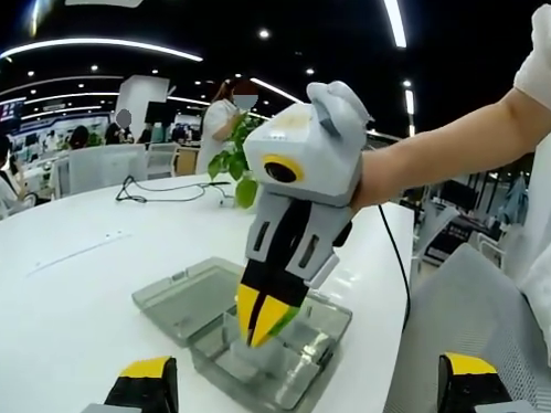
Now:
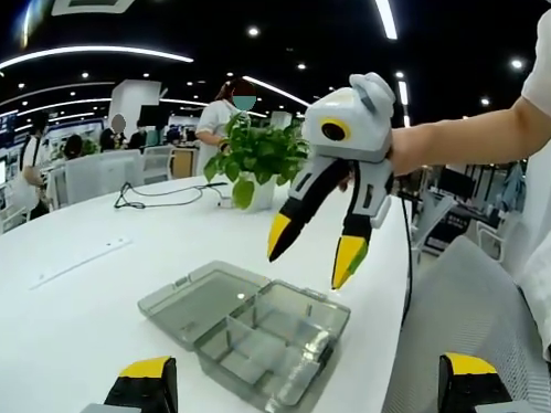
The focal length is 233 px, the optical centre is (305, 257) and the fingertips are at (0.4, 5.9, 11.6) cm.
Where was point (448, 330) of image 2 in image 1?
[450, 337]
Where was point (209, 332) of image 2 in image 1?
[204, 329]
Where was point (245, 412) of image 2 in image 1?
out of view
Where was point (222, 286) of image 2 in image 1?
[220, 283]
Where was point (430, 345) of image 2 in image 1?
[431, 352]
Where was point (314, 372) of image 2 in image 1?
[312, 376]
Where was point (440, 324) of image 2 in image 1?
[441, 331]
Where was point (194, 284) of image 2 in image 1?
[192, 279]
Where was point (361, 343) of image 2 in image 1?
[362, 348]
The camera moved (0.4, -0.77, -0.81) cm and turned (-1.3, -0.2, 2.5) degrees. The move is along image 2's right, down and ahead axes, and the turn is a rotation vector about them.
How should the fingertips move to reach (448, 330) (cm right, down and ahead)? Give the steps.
In image 1: (450, 337)
Lens distortion: too large to triangulate
Estimated depth ≈ 25.5 cm
Right of the camera ≈ 19.0 cm
Down from the camera ≈ 9.7 cm
From the fingertips = (right, down, depth) - fingertips = (19.0, 9.7, 25.5) - (0.4, 5.9, 11.6) = (18.6, 3.8, 13.9) cm
Would closing now pinch that exact spot? no
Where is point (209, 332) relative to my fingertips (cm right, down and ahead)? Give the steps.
In image 1: (204, 329)
Lens distortion: too large to triangulate
Estimated depth ≈ 21.9 cm
Right of the camera ≈ -10.0 cm
Down from the camera ≈ 7.9 cm
From the fingertips = (right, down, depth) - fingertips = (-10.0, 7.9, 21.9) - (0.4, 5.9, 11.6) = (-10.4, 2.0, 10.3) cm
Would closing now pinch that exact spot? no
